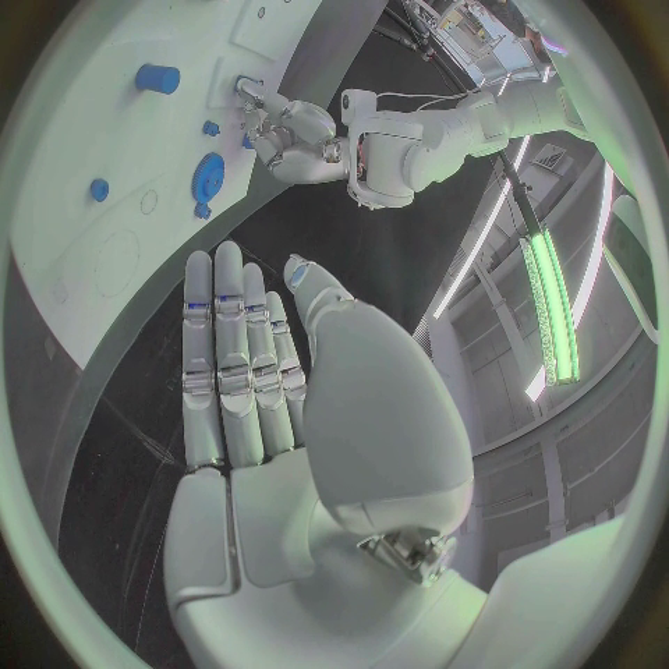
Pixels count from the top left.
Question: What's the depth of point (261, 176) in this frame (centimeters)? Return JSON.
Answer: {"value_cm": 36.6}

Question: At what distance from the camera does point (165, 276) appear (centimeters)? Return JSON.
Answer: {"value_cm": 20.9}

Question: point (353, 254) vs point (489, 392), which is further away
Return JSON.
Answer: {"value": "point (489, 392)"}

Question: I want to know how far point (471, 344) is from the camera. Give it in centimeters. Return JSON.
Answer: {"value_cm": 233.7}

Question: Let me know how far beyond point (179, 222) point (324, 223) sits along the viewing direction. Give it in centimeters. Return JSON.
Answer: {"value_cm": 75.1}

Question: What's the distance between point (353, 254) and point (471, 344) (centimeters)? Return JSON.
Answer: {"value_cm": 246.4}

